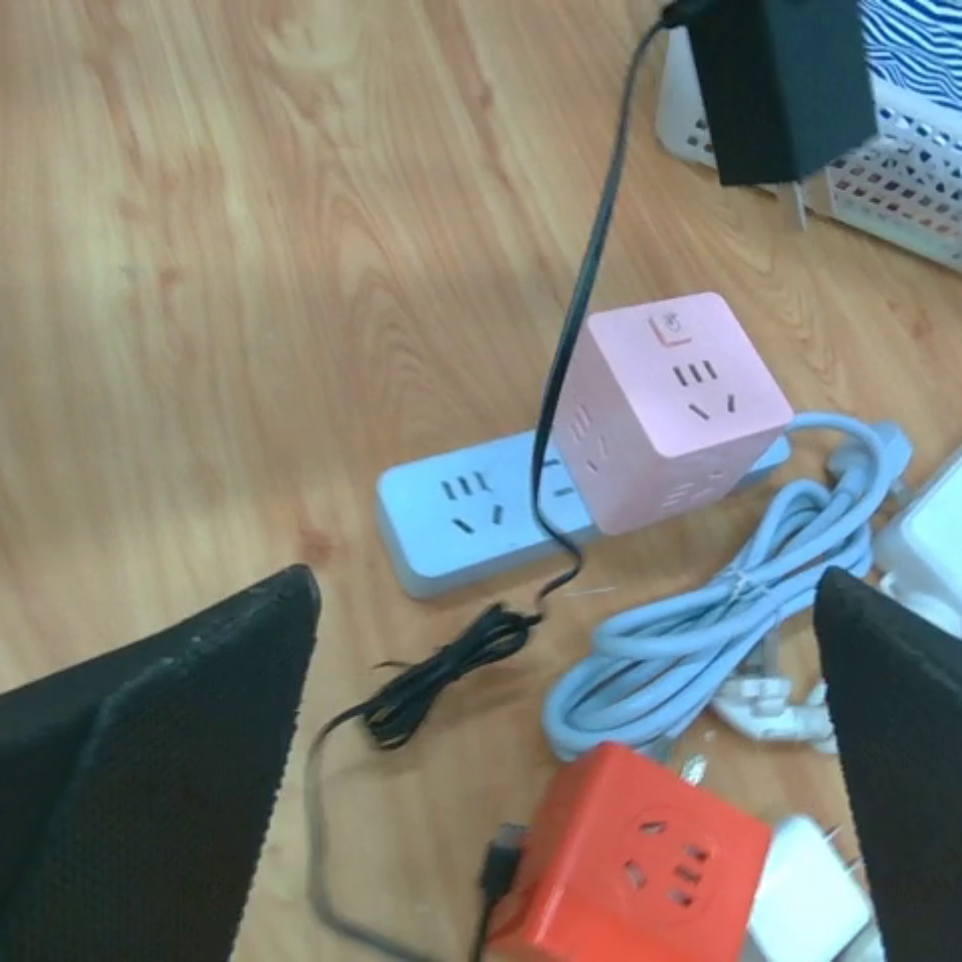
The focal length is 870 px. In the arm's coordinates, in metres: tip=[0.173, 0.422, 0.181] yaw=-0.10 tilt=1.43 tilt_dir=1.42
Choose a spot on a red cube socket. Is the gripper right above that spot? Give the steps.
Red cube socket: pixel (644, 850)
Spot straight below the gripper: (411, 788)
Gap right in the picture ≈ 0.059 m
Gap up in the picture ≈ -0.023 m
Picture right, in the arm's axes = (cos(yaw), sin(yaw)) = (cos(-0.10), sin(-0.10)) = (0.995, -0.100)
Picture up, in the arm's axes = (-sin(yaw), cos(yaw)) = (0.100, 0.995)
Move = gap right * picture right + gap up * picture up = 0.059 * (0.995, -0.100) + (-0.023) * (0.100, 0.995) = (0.056, -0.029) m
New position = tip + move = (0.173, 0.422) + (0.056, -0.029) = (0.229, 0.393) m
Distance to move = sqrt(0.056^2 + (-0.029)^2) = 0.063 m
Lined up (within 0.02 m)? 0.063 >= 0.02, so no
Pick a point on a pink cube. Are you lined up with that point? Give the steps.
Pink cube: pixel (672, 405)
Spot straight below the gripper: (411, 788)
Gap right in the picture ≈ 0.059 m
Gap up in the picture ≈ 0.108 m
Picture right, in the arm's axes = (cos(yaw), sin(yaw)) = (cos(-0.10), sin(-0.10)) = (0.995, -0.100)
Picture up, in the arm's axes = (-sin(yaw), cos(yaw)) = (0.100, 0.995)
Move = gap right * picture right + gap up * picture up = 0.059 * (0.995, -0.100) + 0.108 * (0.100, 0.995) = (0.070, 0.102) m
New position = tip + move = (0.173, 0.422) + (0.070, 0.102) = (0.243, 0.524) m
Distance to move = sqrt(0.070^2 + 0.102^2) = 0.124 m
Lined up (within 0.02 m)? 0.124 >= 0.02, so no
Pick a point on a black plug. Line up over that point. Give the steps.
Black plug: pixel (778, 49)
Spot straight below the gripper: (411, 788)
Gap right in the picture ≈ 0.033 m
Gap up in the picture ≈ 0.115 m
Picture right, in the arm's axes = (cos(yaw), sin(yaw)) = (cos(-0.10), sin(-0.10)) = (0.995, -0.100)
Picture up, in the arm's axes = (-sin(yaw), cos(yaw)) = (0.100, 0.995)
Move = gap right * picture right + gap up * picture up = 0.033 * (0.995, -0.100) + 0.115 * (0.100, 0.995) = (0.044, 0.111) m
New position = tip + move = (0.173, 0.422) + (0.044, 0.111) = (0.217, 0.533) m
Distance to move = sqrt(0.044^2 + 0.111^2) = 0.119 m
Lined up before moving (within 0.02 m)? 0.119 >= 0.02, so no
